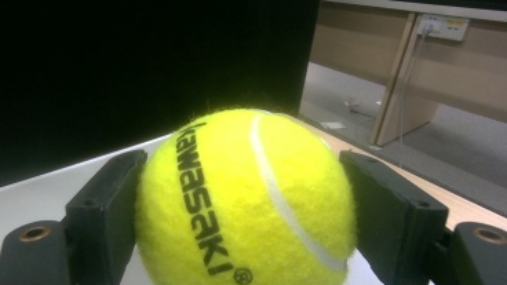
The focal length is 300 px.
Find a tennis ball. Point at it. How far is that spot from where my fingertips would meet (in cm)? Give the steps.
Where the fingertips would meet: at (237, 171), depth ~ 11.2 cm
Tennis ball: at (245, 209), depth ~ 6.8 cm
Ahead = object depth - fingertip depth = 6.8 - 11.2 = -4.4 cm
Right of the fingertips ~ -0.2 cm
Down from the fingertips ~ 0.5 cm
Straight-line distance = sqrt(ahead**2 + right**2 + down**2) = sqrt((-4.4)**2 + (-0.2)**2 + 0.5**2) = 4.4 cm
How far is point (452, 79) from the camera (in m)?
1.327
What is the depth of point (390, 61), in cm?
150.2
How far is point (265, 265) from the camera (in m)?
0.068
